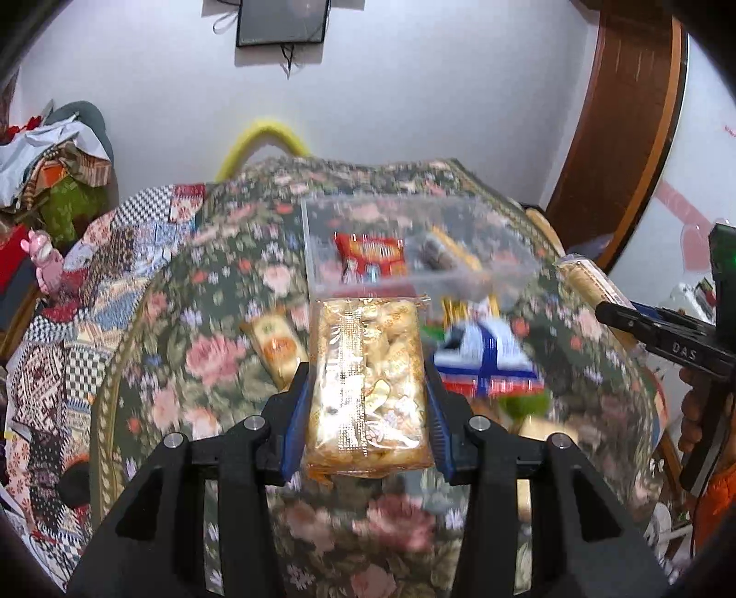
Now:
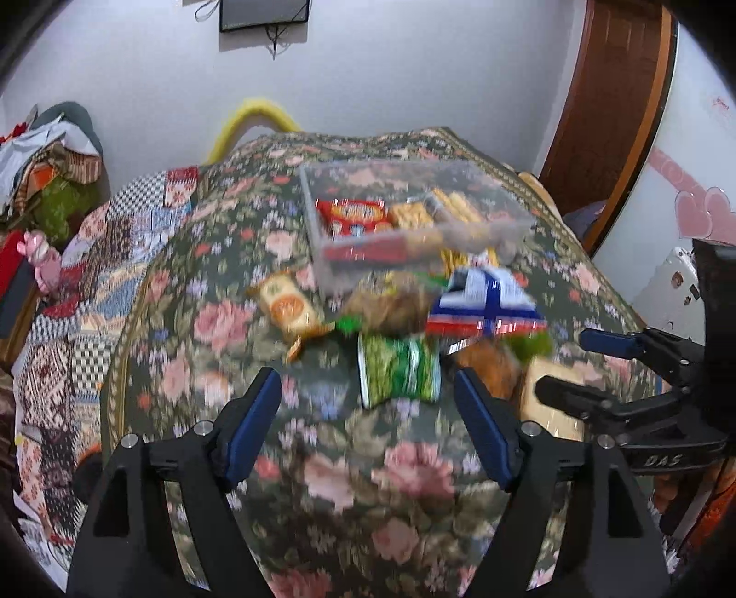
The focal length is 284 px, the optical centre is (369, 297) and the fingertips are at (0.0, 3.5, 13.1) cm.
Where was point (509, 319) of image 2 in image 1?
[505, 378]
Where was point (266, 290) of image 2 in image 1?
[260, 328]
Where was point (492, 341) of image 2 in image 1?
[486, 400]
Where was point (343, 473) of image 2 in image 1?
[325, 521]
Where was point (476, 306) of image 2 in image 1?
[472, 365]
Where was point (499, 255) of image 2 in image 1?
[500, 302]
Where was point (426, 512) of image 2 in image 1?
[405, 562]
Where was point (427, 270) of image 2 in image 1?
[426, 317]
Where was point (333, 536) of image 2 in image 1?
[312, 575]
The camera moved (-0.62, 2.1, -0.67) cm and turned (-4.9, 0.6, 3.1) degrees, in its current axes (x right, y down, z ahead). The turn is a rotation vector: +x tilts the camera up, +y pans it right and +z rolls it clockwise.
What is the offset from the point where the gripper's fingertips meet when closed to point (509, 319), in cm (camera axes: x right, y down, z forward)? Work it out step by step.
Match in image 1: (505, 378)
Lens distortion: too large to triangulate
Depth ≈ 18.9 cm
Right of the camera ≈ 10.3 cm
Down from the camera ≈ 1.6 cm
Offset = (right, down, depth) - fingertips = (10.3, 1.6, 18.9) - (0.0, 3.5, 13.1) = (10.3, -1.9, 5.8) cm
Between the fingers? no
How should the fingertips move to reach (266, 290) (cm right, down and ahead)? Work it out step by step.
Match in image 1: (260, 328)
Lens distortion: too large to triangulate
Depth ≈ 26.5 cm
Right of the camera ≈ -10.0 cm
Down from the camera ≈ -0.7 cm
Offset = (right, down, depth) - fingertips = (-10.0, -0.7, 26.5) - (0.0, 3.5, 13.1) = (-10.0, -4.2, 13.4) cm
Between the fingers? no
